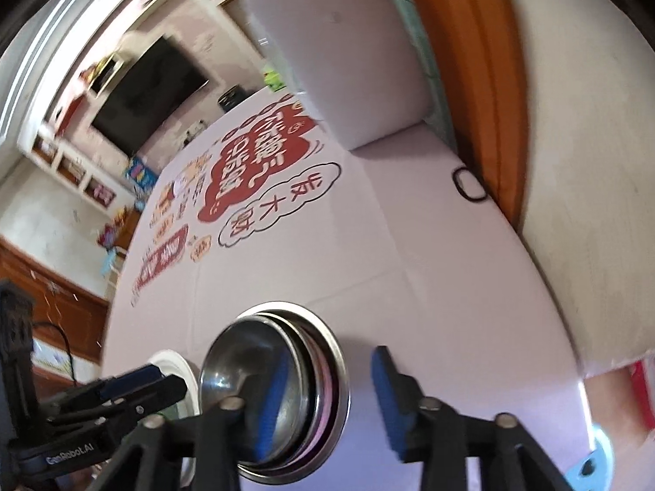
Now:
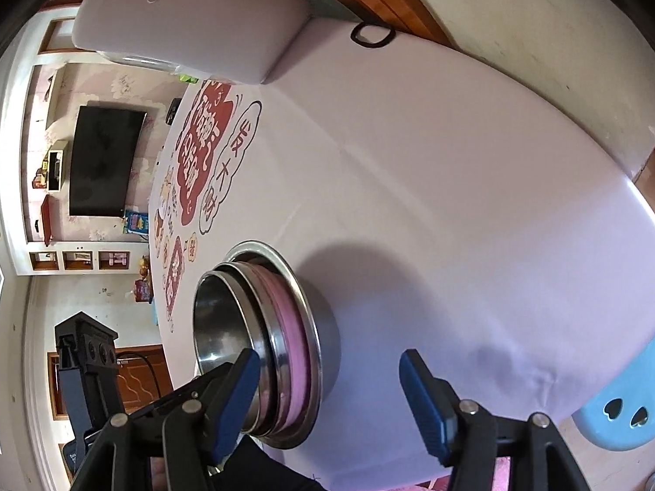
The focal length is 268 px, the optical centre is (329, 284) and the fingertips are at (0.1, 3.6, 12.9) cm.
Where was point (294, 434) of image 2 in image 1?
[295, 470]
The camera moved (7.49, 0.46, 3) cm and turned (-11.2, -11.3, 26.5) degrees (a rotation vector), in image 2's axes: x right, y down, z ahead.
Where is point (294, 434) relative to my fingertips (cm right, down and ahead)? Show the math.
Same point in image 1: (295, 470)
Lens distortion: too large to triangulate
Depth ≈ 14.2 cm
Right of the camera ≈ -2.1 cm
Down from the camera ≈ 9.0 cm
From the fingertips = (right, down, depth) - fingertips = (-2.1, 9.0, 14.2) - (0.1, 3.6, 12.9) = (-2.2, 5.4, 1.3) cm
If I closed now, would that point be between the fingertips? no
